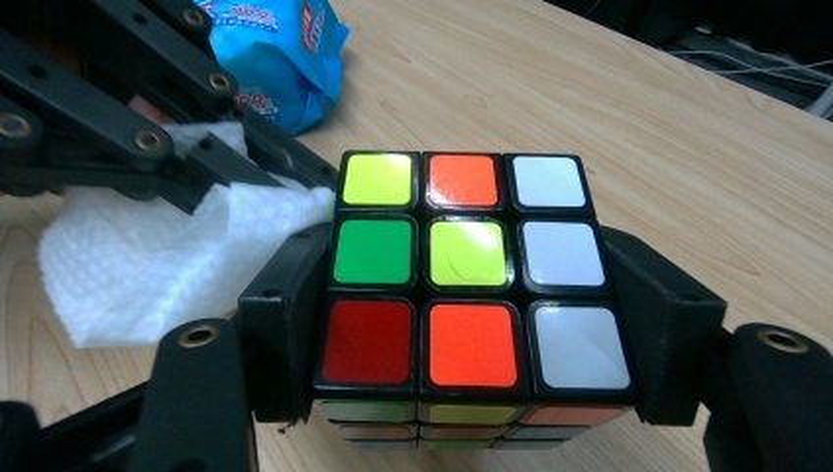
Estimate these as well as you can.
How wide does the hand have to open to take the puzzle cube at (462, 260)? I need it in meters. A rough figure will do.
0.06 m
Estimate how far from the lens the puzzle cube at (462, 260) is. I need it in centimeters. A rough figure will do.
9 cm
